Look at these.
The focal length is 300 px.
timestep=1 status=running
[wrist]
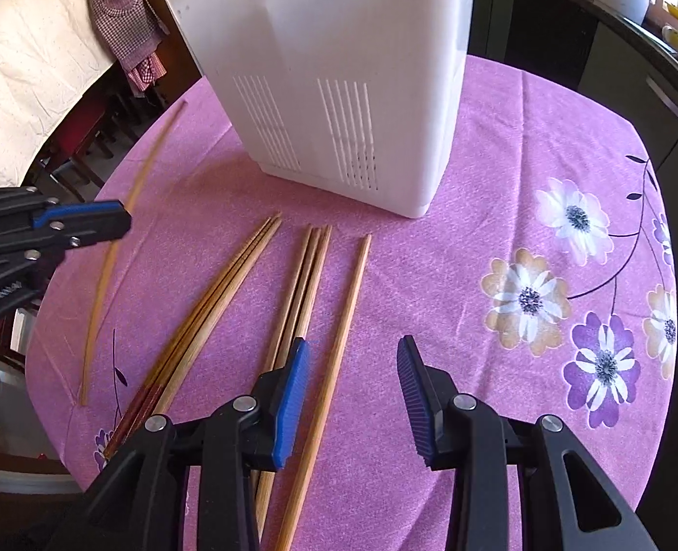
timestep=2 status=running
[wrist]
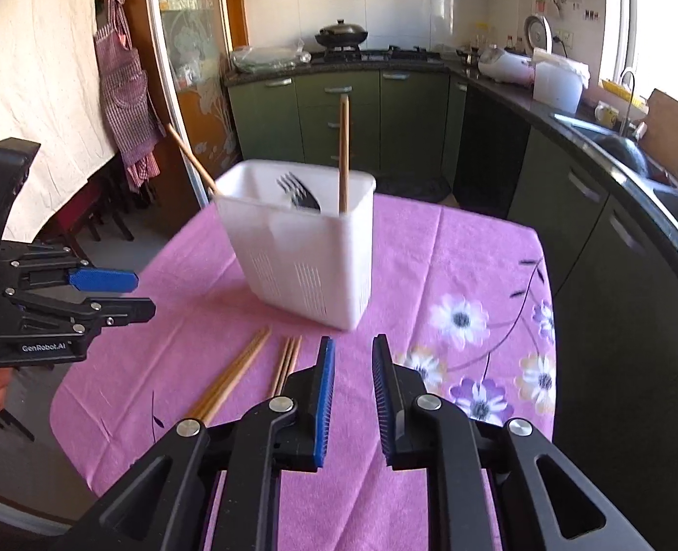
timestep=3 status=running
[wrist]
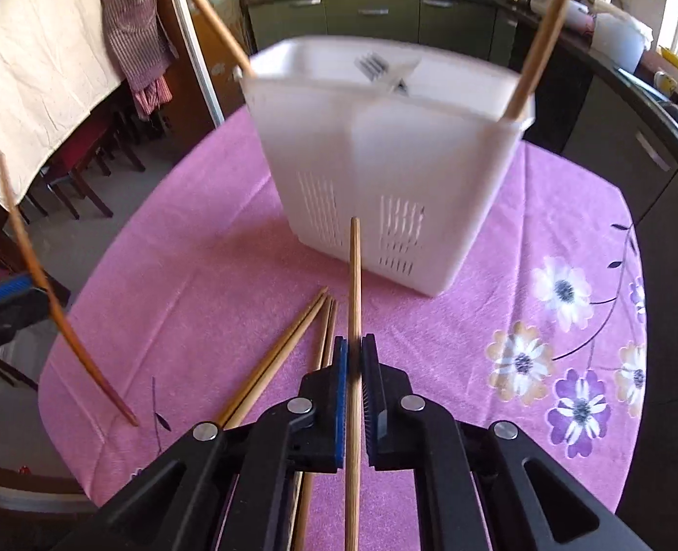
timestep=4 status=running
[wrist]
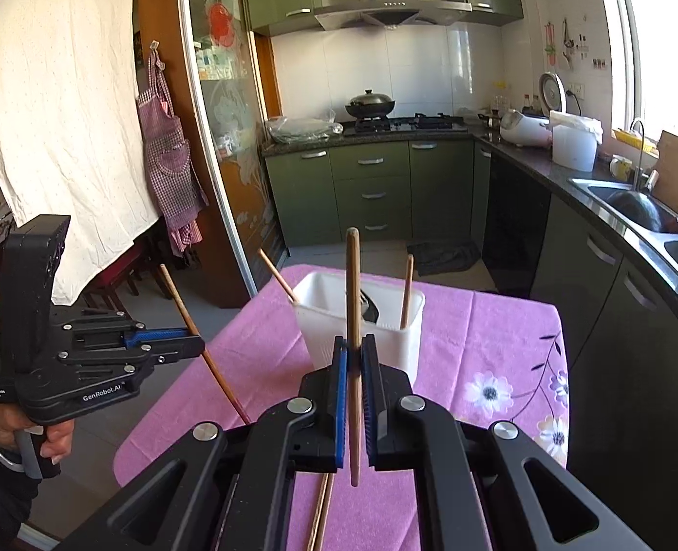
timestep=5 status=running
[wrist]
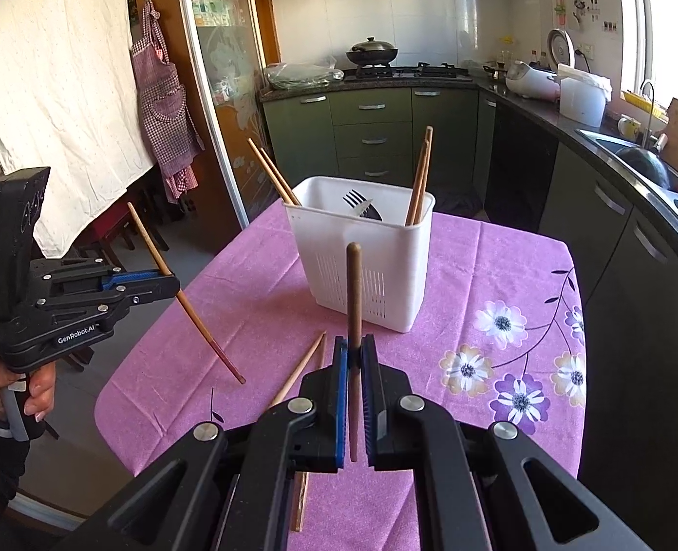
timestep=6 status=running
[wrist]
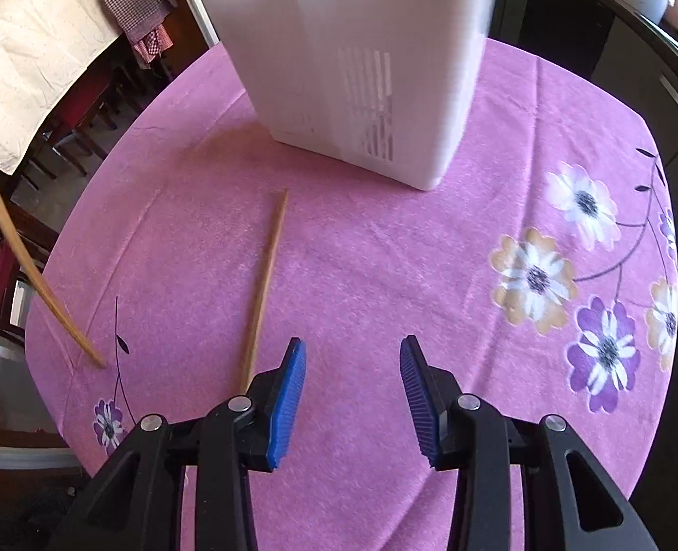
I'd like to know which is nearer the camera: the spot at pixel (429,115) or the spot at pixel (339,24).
spot at pixel (339,24)

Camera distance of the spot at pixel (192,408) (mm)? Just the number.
156

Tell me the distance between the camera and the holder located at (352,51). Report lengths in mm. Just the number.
101

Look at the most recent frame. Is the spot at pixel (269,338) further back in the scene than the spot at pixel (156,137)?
No

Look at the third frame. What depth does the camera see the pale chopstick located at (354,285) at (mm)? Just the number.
133

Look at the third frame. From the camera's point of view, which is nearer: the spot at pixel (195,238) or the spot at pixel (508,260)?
spot at pixel (508,260)

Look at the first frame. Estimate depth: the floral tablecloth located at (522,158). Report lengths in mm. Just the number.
192

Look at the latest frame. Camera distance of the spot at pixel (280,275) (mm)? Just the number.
175

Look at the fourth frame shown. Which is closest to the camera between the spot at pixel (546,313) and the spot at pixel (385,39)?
spot at pixel (546,313)

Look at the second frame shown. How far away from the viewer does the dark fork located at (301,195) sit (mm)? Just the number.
277

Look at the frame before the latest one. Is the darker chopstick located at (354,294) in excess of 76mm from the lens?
Yes

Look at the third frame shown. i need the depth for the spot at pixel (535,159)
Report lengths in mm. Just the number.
299

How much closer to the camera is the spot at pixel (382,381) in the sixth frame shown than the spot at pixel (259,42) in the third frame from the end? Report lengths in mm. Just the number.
1401

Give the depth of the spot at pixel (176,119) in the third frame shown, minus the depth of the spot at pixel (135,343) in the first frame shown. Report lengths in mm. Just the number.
965

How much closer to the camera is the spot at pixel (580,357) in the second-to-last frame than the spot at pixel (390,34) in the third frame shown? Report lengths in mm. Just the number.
890

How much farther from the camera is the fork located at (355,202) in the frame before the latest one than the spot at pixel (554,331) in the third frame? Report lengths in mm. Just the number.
118

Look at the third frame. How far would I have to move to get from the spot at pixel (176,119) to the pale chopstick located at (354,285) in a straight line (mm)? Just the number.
1490

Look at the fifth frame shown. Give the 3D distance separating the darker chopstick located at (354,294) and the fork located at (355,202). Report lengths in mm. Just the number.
217

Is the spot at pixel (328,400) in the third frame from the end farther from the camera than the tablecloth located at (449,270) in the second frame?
No

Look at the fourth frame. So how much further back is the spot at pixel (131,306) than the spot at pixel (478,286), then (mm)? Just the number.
341

